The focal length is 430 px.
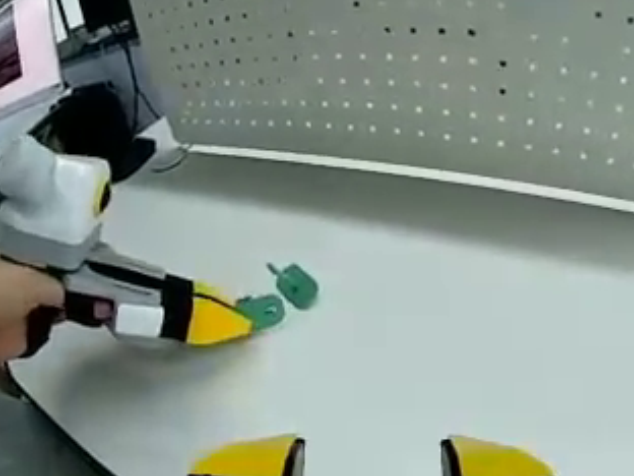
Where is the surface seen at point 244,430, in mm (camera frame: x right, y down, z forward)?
(-49, 123, 256)

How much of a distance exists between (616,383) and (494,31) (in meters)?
0.279

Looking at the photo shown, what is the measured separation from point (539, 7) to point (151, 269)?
1.153ft

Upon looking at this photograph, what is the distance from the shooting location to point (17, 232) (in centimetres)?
21.3

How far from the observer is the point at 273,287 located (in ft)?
1.155

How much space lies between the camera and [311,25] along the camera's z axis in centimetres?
37.6

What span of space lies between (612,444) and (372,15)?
1.231 ft

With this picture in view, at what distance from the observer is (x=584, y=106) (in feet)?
0.966

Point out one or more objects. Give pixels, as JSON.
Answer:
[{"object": "lit screen", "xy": [13, 60]}]

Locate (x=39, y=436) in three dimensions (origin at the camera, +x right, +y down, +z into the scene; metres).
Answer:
(-0.236, 0.161, 0.275)

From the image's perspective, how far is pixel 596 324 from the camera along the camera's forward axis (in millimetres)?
251

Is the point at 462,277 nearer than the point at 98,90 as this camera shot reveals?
Yes

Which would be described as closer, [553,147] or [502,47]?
[502,47]

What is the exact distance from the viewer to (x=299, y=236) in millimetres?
395

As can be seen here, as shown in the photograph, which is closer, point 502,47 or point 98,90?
point 502,47

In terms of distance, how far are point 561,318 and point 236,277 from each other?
264mm

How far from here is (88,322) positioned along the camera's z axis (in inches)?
9.33

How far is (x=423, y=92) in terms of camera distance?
36.7 cm
